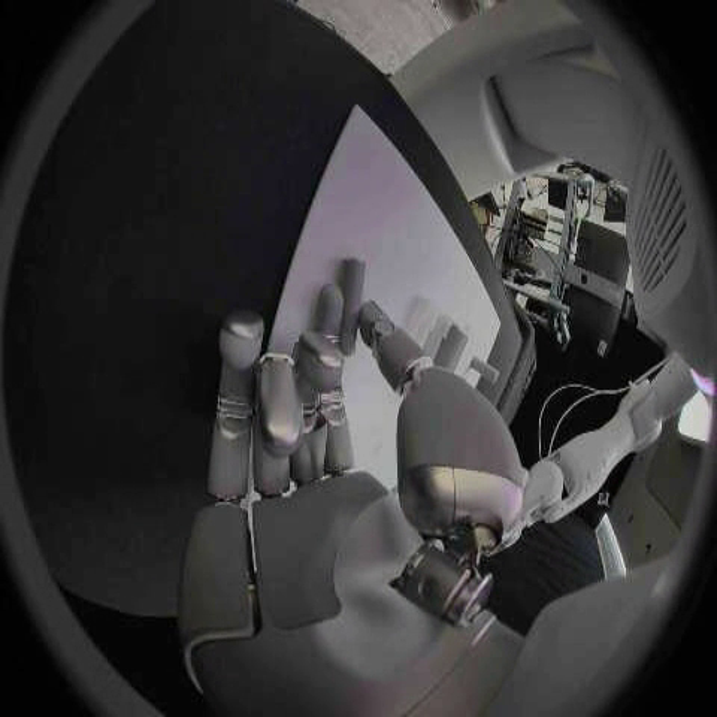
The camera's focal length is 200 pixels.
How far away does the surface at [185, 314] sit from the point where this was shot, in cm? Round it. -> It's roughly 9 centimeters from the lens.
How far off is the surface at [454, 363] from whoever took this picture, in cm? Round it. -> Close to 19 centimeters.
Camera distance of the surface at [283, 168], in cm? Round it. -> Around 9 centimeters.
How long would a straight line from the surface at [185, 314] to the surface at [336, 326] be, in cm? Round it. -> It comes to 9 centimeters.
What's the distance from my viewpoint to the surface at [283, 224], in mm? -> It's roughly 98 millimeters from the lens.
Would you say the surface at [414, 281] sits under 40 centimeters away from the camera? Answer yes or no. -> Yes.
